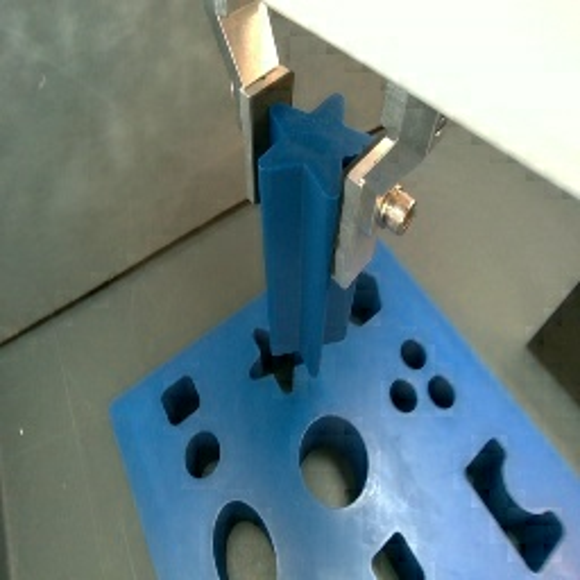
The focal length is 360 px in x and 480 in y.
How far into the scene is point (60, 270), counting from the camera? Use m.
0.328 m
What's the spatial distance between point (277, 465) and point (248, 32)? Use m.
0.179 m
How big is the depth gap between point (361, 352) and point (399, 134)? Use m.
0.150 m
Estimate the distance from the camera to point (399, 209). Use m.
0.110 m
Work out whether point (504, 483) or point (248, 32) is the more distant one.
Point (504, 483)
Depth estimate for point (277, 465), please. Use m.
0.222 m
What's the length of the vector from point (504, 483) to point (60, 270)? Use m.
0.376 m
